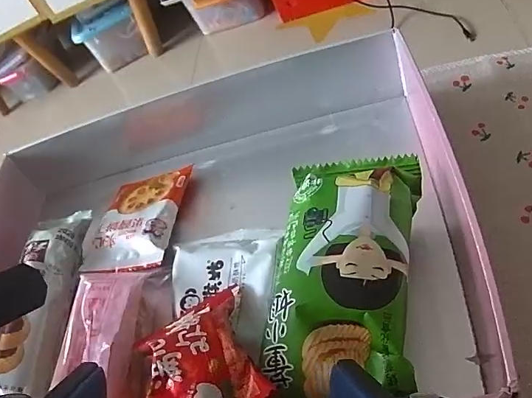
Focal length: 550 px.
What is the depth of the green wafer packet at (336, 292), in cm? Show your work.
Physical span ~ 4.7 cm
Edges: (274, 291), (407, 294)
Apparent span = sqrt((407 - 274)**2 + (294 - 291)**2) = 133 px
Depth = focal length * physical span / apparent span = 550 * 4.7 / 133 = 19.4 cm
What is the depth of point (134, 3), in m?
1.022
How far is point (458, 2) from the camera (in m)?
0.831
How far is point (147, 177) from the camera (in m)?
0.324
